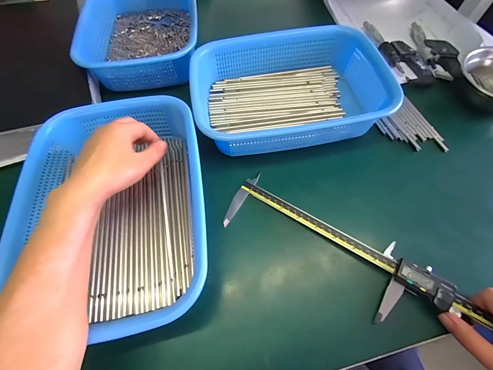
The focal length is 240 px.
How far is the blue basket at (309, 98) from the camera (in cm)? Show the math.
Edge pixels: (192, 111), (399, 83)
Real size ≈ 33.8 cm
Size in pixels = √((399 − 192)² + (111 − 83)²) = 209 px
Distance from the camera = focal length × real size ÷ size in pixels = 240 × 33.8 ÷ 209 = 38.8 cm
